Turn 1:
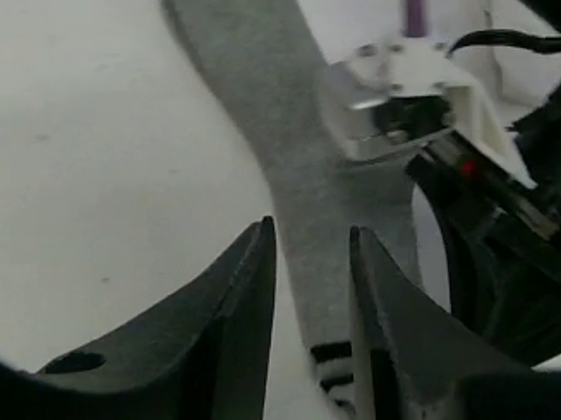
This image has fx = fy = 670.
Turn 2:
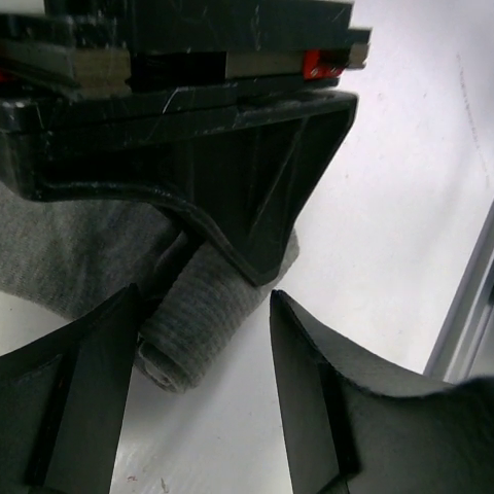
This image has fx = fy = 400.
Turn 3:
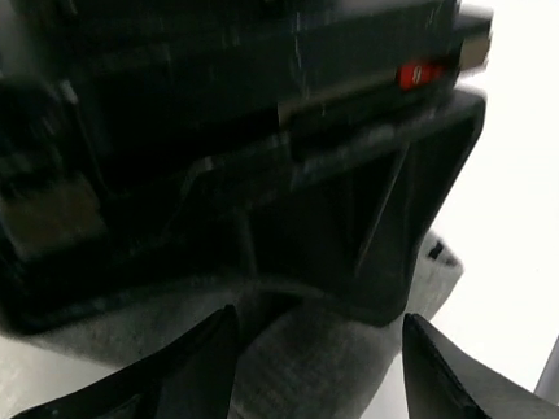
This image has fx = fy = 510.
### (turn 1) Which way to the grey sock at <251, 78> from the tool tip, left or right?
Horizontally, the grey sock at <251, 78> is offset from the gripper to the left.

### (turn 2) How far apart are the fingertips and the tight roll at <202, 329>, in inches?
The Euclidean distance from the gripper fingertips to the tight roll at <202, 329> is 0.5 inches.

